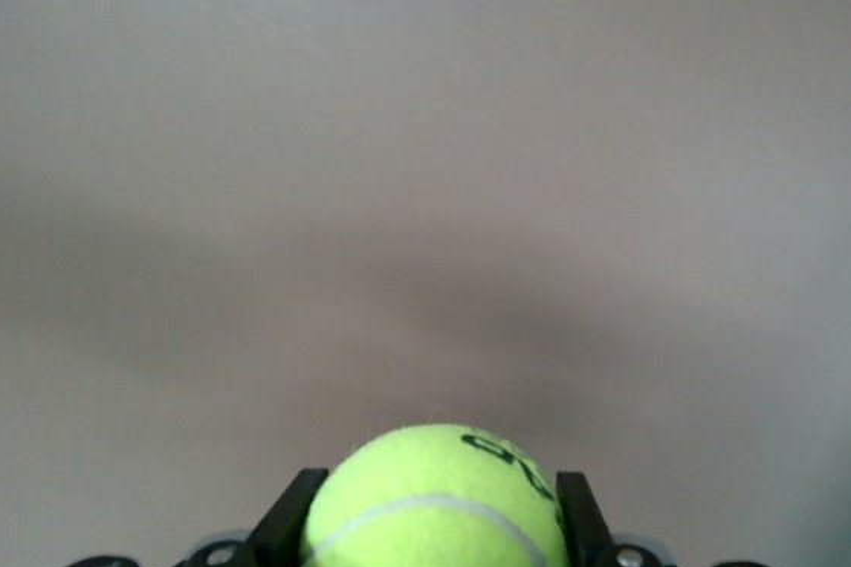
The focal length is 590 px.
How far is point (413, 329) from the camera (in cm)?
29.6
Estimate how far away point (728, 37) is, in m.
0.28
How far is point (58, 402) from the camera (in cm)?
28.1
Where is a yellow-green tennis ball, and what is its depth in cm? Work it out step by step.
Pixel: (436, 544)
Opposite edges: (303, 536), (563, 536)
Size in pixels = 563 - 303 = 260 px
Actual size ≈ 5.9 cm
Distance from the camera = focal length · actual size / size in pixels = 590 · 5.9 / 260 = 13.4 cm
